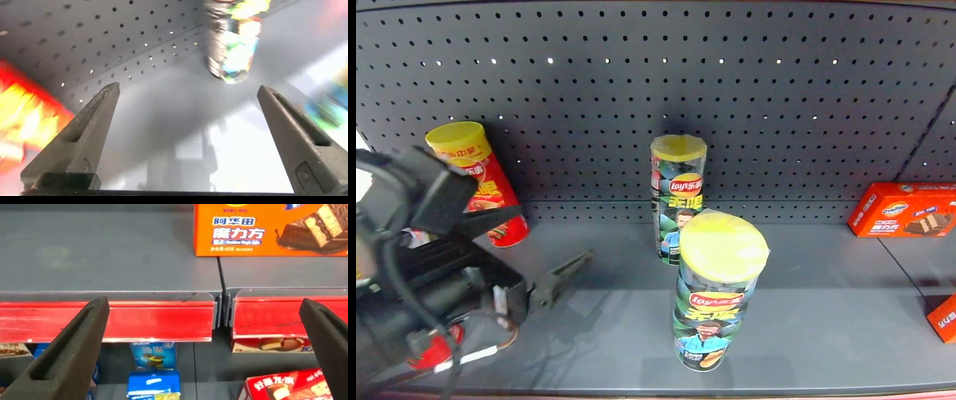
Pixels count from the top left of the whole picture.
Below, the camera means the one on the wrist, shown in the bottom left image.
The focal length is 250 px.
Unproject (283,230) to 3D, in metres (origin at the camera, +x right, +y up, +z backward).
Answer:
(0.104, 0.067, -0.229)

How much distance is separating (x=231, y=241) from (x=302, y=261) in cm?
7.6

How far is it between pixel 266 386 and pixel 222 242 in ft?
1.132

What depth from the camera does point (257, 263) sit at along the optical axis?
0.245m

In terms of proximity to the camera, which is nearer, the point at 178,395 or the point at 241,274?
the point at 241,274

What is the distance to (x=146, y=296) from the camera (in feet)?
0.738

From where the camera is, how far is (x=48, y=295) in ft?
0.738

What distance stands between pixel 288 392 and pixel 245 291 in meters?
0.335

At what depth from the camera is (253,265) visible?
24.3 cm

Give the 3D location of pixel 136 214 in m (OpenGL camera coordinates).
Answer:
(-0.046, 0.107, -0.308)

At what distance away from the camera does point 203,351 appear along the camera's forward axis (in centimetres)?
63.6

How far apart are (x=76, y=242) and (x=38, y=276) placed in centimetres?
5.7

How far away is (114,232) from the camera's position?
0.283m

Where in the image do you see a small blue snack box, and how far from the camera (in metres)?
(153, 393), 0.454 metres

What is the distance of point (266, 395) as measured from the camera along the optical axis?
1.500 ft

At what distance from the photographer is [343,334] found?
0.304ft

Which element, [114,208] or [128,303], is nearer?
[128,303]
